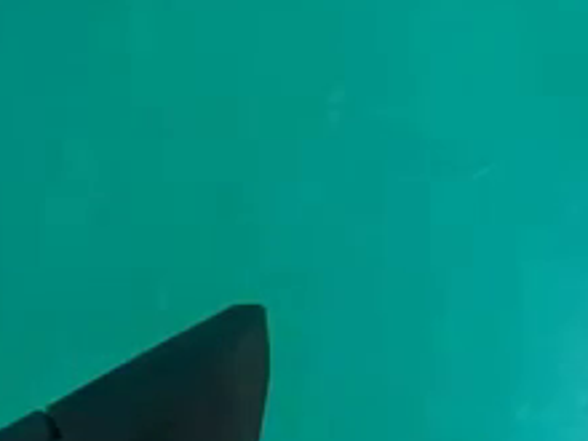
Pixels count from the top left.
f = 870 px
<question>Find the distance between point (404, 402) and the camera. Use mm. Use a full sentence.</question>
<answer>The camera sees point (404, 402) at a depth of 412 mm.</answer>
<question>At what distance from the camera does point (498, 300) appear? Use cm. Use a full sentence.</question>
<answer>The camera sees point (498, 300) at a depth of 42.0 cm.</answer>
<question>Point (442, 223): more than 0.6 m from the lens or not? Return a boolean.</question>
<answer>False</answer>
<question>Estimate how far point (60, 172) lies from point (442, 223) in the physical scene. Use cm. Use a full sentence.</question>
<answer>The vector from point (442, 223) to point (60, 172) has a length of 19.8 cm.</answer>
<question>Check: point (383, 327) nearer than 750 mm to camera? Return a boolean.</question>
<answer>True</answer>
